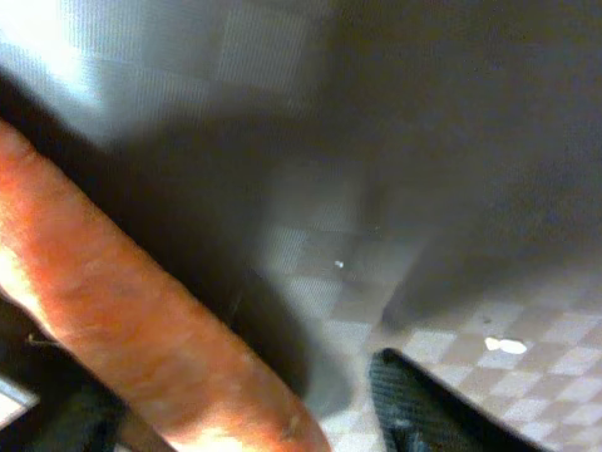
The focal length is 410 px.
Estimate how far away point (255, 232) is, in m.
0.083
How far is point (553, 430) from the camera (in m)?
0.143
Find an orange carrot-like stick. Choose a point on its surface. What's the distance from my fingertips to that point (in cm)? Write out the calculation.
Where the fingertips would meet: at (241, 371), depth ≈ 9.5 cm
Orange carrot-like stick: at (20, 221), depth ≈ 6.4 cm
Forward = object depth - fingertip depth = 6.4 - 9.5 = -3.1 cm
Right of the fingertips ≈ -3.5 cm
Down from the fingertips ≈ -3.5 cm
Distance = √(forward² + right² + down²) = √((-3.1)² + (-3.5)² + (-3.5)²) = 5.8 cm
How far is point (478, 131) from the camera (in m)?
0.074
